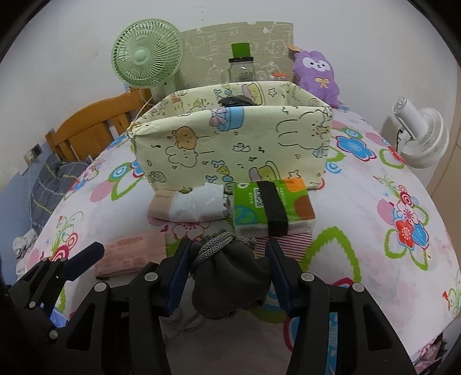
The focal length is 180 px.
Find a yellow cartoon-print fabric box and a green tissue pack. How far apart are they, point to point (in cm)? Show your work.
Yellow cartoon-print fabric box: at (233, 144), depth ≈ 15.0 cm
Green tissue pack: at (272, 206), depth ≈ 15.1 cm
Gap across the image ≈ 6.4 cm
Depth gap = 15.1 - 15.0 = 0.1 cm
Straight-line distance = √(gap across the image² + depth gap²) = √(6.4² + 0.1²) = 6.4 cm
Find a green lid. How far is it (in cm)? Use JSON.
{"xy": [241, 50], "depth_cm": 35.9}
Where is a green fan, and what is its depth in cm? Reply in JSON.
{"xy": [147, 55], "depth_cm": 29.8}
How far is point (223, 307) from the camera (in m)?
0.084
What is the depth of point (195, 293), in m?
0.088
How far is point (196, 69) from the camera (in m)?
0.507
